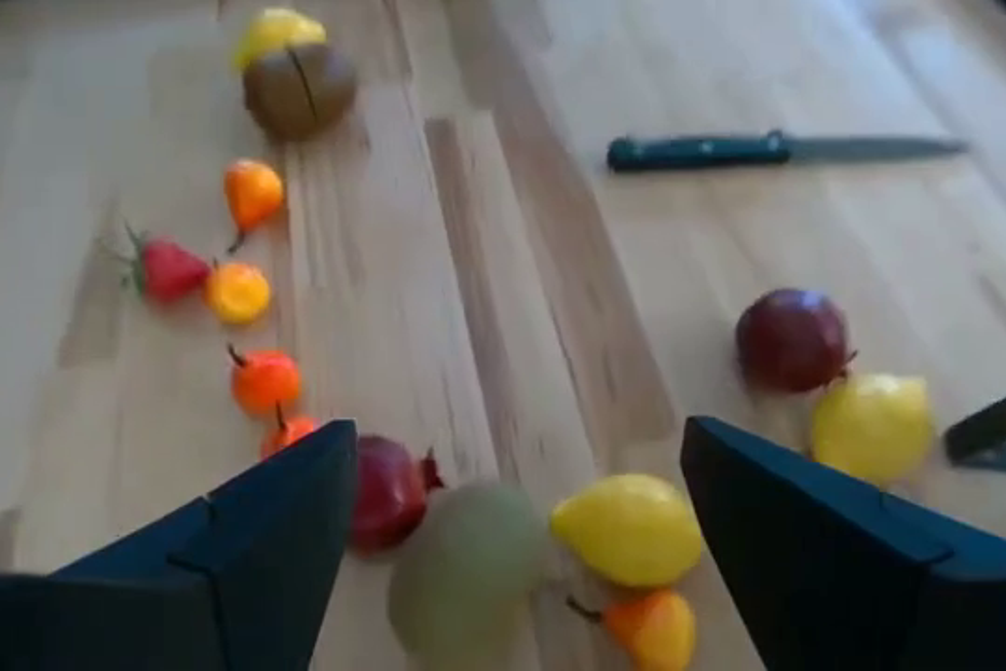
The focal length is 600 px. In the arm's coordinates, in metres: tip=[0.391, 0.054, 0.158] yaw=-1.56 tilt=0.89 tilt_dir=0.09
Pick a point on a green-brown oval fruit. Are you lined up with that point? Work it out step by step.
Green-brown oval fruit: at (468, 571)
Spot straight below the gripper: (535, 565)
Error right in the picture ≈ -0.024 m
Error up in the picture ≈ -0.004 m
Picture right, in the arm's axes = (cos(yaw), sin(yaw)) = (cos(-1.56), sin(-1.56)) = (0.011, -1.000)
Picture up, in the arm's axes = (-sin(yaw), cos(yaw)) = (1.000, 0.011)
Move = error right * picture right + error up * picture up = -0.024 * (0.011, -1.000) + (-0.004) * (1.000, 0.011) = (-0.004, 0.024) m
Goal = tip + move = (0.391, 0.054) + (-0.004, 0.024) = (0.387, 0.078) m
Length of the move = sqrt((-0.004)^2 + 0.024^2) = 0.024 m
Lined up (within 0.02 m)? 0.024 >= 0.02, so no
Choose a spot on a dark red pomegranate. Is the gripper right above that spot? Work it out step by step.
Dark red pomegranate: at (790, 328)
Spot straight below the gripper: (535, 565)
Error right in the picture ≈ 0.117 m
Error up in the picture ≈ 0.098 m
Picture right, in the arm's axes = (cos(yaw), sin(yaw)) = (cos(-1.56), sin(-1.56)) = (0.011, -1.000)
Picture up, in the arm's axes = (-sin(yaw), cos(yaw)) = (1.000, 0.011)
Move = error right * picture right + error up * picture up = 0.117 * (0.011, -1.000) + 0.098 * (1.000, 0.011) = (0.099, -0.116) m
Goal = tip + move = (0.391, 0.054) + (0.099, -0.116) = (0.490, -0.062) m
Length of the move = sqrt(0.099^2 + (-0.116)^2) = 0.153 m
Lined up (within 0.02 m)? 0.153 >= 0.02, so no
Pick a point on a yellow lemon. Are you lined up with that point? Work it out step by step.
Yellow lemon: at (282, 28)
Spot straight below the gripper: (535, 565)
Error right in the picture ≈ -0.140 m
Error up in the picture ≈ 0.305 m
Picture right, in the arm's axes = (cos(yaw), sin(yaw)) = (cos(-1.56), sin(-1.56)) = (0.011, -1.000)
Picture up, in the arm's axes = (-sin(yaw), cos(yaw)) = (1.000, 0.011)
Move = error right * picture right + error up * picture up = -0.140 * (0.011, -1.000) + 0.305 * (1.000, 0.011) = (0.303, 0.143) m
Goal = tip + move = (0.391, 0.054) + (0.303, 0.143) = (0.694, 0.197) m
Length of the move = sqrt(0.303^2 + 0.143^2) = 0.335 m
Lined up (within 0.02 m)? 0.335 >= 0.02, so no
